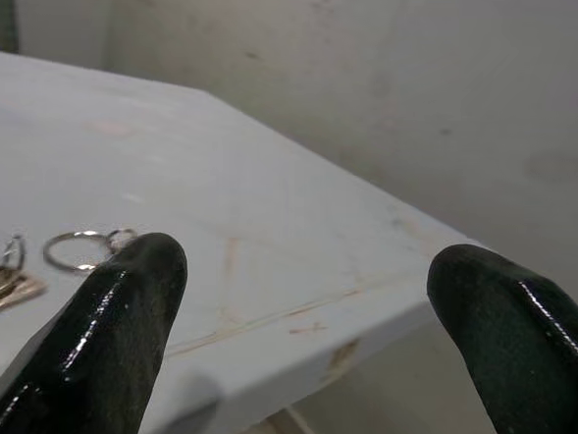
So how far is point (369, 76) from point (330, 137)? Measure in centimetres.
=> It's about 15.8 cm.
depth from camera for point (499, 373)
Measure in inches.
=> 3.0 in, roughly.
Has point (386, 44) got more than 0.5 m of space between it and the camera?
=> yes
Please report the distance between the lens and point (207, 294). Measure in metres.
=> 0.230 m, roughly.
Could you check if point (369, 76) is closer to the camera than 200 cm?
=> yes
